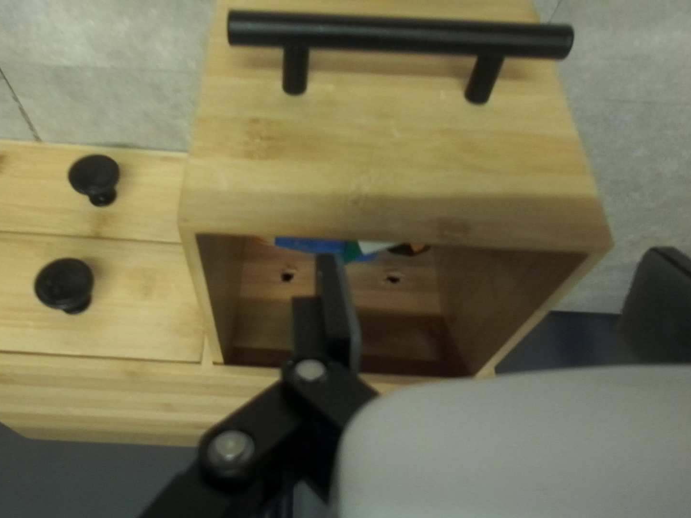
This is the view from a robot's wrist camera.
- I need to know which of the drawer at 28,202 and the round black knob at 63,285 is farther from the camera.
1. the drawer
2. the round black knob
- 1. the drawer
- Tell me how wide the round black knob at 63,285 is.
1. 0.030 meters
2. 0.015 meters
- 1. 0.030 meters
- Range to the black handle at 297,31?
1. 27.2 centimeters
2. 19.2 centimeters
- 2. 19.2 centimeters
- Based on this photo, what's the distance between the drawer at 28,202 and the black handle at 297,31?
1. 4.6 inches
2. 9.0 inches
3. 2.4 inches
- 2. 9.0 inches
